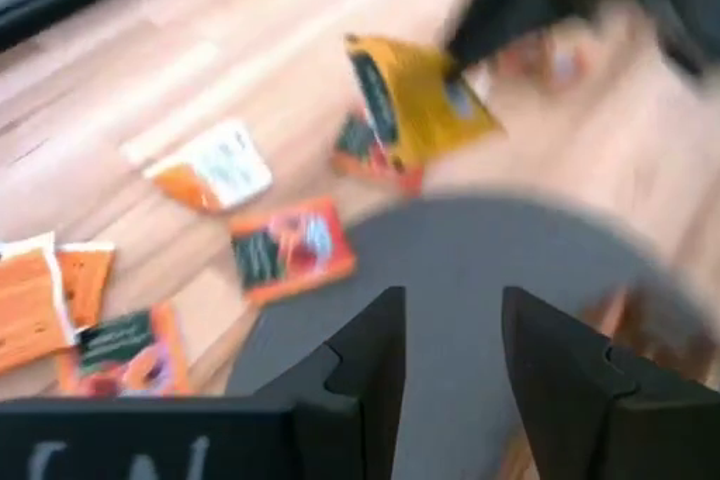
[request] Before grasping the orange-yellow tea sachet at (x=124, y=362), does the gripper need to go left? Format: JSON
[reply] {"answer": true}
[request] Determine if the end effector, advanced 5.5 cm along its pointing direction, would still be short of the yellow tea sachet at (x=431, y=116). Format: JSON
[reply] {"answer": true}
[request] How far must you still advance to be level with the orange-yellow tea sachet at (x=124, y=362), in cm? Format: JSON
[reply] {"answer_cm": 13.3}
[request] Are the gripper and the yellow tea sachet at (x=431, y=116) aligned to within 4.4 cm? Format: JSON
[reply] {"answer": true}
